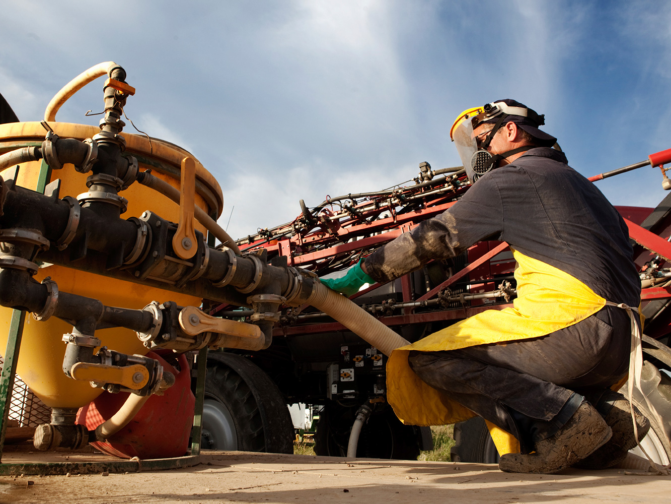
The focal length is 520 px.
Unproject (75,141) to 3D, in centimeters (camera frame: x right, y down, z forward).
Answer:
(-82, -35, 159)

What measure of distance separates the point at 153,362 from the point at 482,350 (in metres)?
1.20

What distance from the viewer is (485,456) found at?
10.0ft

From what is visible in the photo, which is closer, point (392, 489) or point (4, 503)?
point (4, 503)

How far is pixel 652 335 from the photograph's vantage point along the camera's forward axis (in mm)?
3266

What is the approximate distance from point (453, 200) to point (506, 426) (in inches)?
83.5

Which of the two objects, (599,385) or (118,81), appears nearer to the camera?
(118,81)

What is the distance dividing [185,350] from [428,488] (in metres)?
0.87

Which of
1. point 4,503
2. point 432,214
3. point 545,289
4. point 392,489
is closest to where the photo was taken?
point 4,503

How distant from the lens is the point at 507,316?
204 cm

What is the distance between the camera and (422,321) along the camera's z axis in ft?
11.8

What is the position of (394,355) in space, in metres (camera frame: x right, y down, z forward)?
(0.24, 0.43, 2.17)

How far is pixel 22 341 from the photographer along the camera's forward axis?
2.04 metres

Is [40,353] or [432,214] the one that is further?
[432,214]

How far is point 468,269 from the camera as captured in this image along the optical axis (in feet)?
11.3

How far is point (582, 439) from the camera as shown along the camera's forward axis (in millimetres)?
1817

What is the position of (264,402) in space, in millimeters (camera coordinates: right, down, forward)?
(-516, 1093, 3725)

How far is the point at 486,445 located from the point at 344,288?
1491 millimetres

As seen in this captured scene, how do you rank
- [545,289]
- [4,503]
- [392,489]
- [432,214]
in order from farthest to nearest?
[432,214], [545,289], [392,489], [4,503]

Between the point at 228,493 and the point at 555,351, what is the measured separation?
123 cm

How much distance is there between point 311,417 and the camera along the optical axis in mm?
9294

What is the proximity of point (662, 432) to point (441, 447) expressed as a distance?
6.96 meters

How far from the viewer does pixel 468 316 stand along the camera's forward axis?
347 cm
